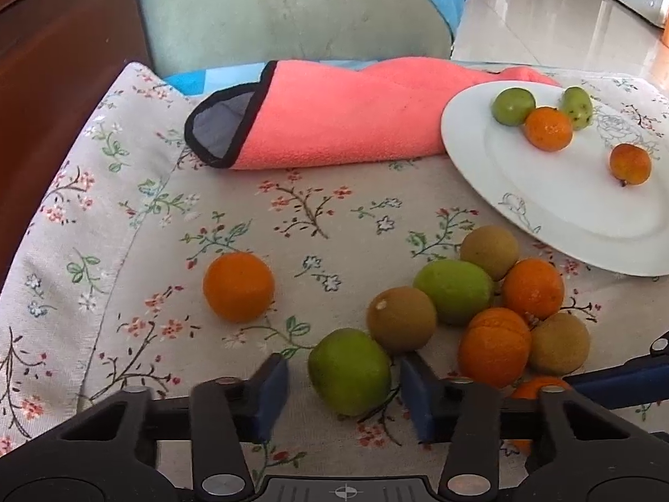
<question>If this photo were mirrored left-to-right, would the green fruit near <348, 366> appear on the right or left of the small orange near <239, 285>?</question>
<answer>left</answer>
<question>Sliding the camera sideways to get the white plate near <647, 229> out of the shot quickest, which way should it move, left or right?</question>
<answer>left</answer>
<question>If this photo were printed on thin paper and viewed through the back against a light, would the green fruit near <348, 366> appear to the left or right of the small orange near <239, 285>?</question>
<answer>left</answer>
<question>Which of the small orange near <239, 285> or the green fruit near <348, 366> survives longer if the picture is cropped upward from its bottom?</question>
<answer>the small orange</answer>
